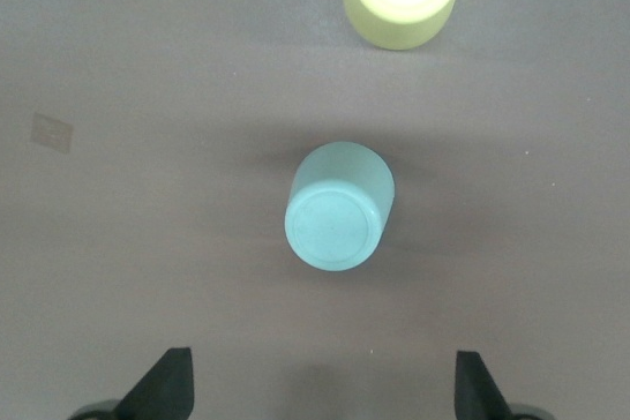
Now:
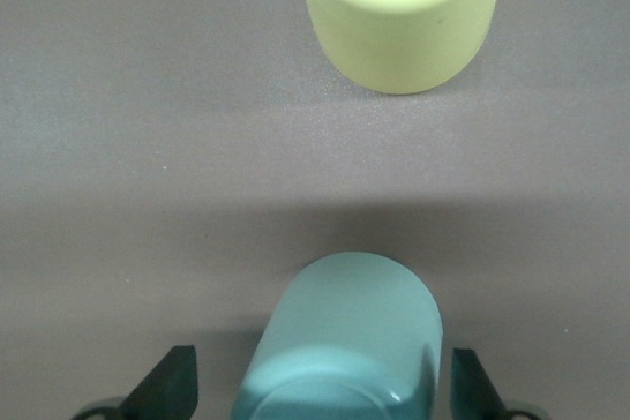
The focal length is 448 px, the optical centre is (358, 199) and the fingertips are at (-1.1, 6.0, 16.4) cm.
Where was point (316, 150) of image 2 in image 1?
[333, 76]
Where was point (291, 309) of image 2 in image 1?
[313, 166]
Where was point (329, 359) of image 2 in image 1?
[339, 185]
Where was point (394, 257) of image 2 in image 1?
[373, 149]
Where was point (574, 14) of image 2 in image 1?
[500, 15]
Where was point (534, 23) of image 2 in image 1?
[477, 17]
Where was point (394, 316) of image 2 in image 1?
[372, 177]
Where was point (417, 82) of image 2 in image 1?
[400, 45]
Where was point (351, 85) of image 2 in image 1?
[360, 39]
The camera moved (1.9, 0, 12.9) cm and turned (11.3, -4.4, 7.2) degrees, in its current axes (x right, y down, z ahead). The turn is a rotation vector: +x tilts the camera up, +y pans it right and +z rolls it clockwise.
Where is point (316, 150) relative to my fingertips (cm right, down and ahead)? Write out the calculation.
In image 1: (333, 76)
Lens distortion: small
Without the rotation = (333, 76) rotated by (-11.3, 4.4, -7.2) degrees = (358, 169)
Shift in x = 358 - 316 = 42 px
Pixels from centre = 358 - 358 = 0 px
Depth = (focal length · move right - pixels from centre · move ahead) / shift = (448 · 1.9 - 0 · 12.9) / 42 = (851.2 - 0) / 42 = 851.2 / 42 = 20.3 cm
Right of the camera = (x - centre x) · depth / focal length = (316 - 358) · 20.3 / 448 = -1.9 cm
Down from the camera = (y - centre y) · depth / focal length = (150 - 199) · 20.3 / 448 = -2.2 cm
Offset = (right, down, depth) - fingertips = (-1.9, -2.2, 20.3) - (-1.1, 6.0, 16.4) = (-0.8, -8.2, 3.9) cm
Would the fingertips close on that exact spot? no
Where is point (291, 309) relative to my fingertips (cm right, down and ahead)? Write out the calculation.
In image 1: (313, 166)
Lens distortion: small
Without the rotation = (313, 166) rotated by (-11.3, 4.4, -7.2) degrees = (349, 258)
Shift in x = 349 - 291 = 58 px
Pixels from centre = 349 - 358 = -9 px
Depth = (focal length · move right - pixels from centre · move ahead) / shift = (448 · 1.9 - (-9) · 12.9) / 58 = (851.2 - (-116.1)) / 58 = 967.3 / 58 = 16.7 cm
Right of the camera = (x - centre x) · depth / focal length = (291 - 358) · 16.7 / 448 = -2.5 cm
Down from the camera = (y - centre y) · depth / focal length = (309 - 199) · 16.7 / 448 = 4.1 cm
Offset = (right, down, depth) - fingertips = (-2.5, 4.1, 16.7) - (-1.1, 6.0, 16.4) = (-1.4, -1.9, 0.3) cm
Would the fingertips close on that exact spot? no
